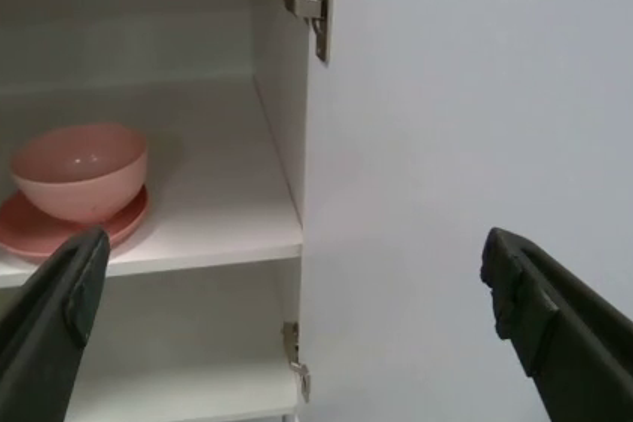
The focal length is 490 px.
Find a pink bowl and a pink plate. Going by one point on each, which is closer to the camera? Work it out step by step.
Pink bowl: pixel (80, 165), depth ≈ 57.4 cm
Pink plate: pixel (30, 232), depth ≈ 51.3 cm
Depths: 51.3 < 57.4
Closer: pink plate
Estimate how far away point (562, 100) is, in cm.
17.3
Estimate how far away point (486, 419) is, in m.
0.27
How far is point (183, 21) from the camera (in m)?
0.81
